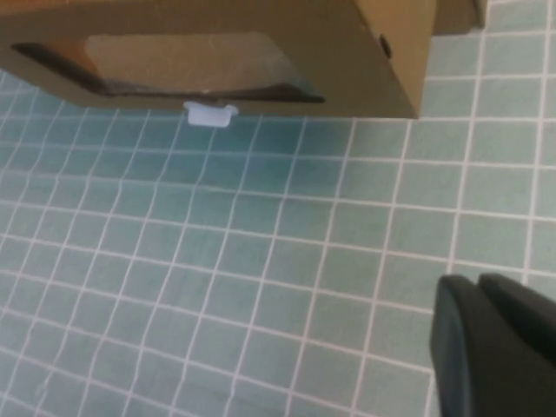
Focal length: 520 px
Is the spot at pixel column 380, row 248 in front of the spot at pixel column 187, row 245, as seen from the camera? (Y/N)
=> Y.
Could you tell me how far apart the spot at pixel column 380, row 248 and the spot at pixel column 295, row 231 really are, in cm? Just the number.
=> 6.8
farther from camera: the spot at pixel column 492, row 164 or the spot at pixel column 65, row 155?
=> spot at pixel column 65, row 155
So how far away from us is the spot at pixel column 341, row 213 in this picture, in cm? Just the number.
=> 40.2
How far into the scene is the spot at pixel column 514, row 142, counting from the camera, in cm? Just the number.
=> 37.6
